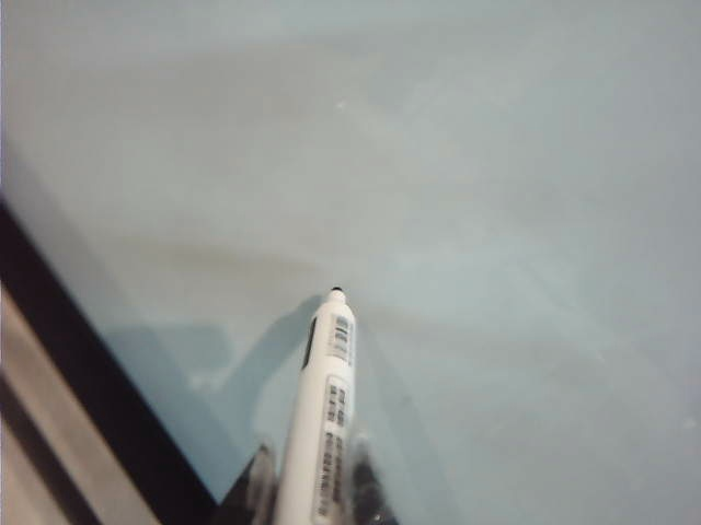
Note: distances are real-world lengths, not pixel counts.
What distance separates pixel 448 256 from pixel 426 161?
3.4 cm

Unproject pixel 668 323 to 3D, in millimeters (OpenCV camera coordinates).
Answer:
(92, 18, 148)

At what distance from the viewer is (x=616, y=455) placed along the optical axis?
16.2 centimetres

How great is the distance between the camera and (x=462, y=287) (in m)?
0.174

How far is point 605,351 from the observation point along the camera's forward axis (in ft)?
0.522

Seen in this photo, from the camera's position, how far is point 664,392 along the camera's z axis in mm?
153

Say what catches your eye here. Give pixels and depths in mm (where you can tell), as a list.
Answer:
- whiteboard (493, 197): 169 mm
- pen (320, 420)

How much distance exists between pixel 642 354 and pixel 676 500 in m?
0.049

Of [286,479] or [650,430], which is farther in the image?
[650,430]

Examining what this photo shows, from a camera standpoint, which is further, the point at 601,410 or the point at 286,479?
the point at 601,410

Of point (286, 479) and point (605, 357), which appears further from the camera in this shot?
point (605, 357)

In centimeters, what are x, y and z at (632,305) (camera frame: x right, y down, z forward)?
(8.4, 1.4, 15.3)

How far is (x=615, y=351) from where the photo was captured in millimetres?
158

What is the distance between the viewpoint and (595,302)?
0.520 feet

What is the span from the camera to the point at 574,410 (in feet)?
0.542

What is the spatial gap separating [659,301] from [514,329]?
4.3 cm

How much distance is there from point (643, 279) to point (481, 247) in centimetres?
4.9

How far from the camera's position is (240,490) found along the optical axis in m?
0.083
